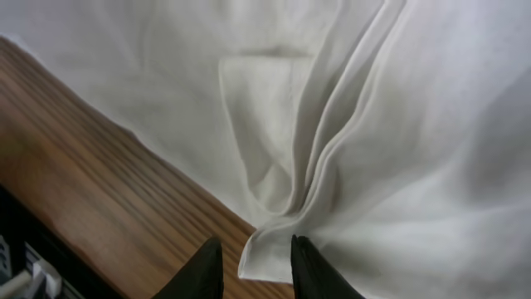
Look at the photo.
How far are the fingers' ends from the white cloth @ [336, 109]? [m] Roughly is fine.
Roughly 0.05 m.
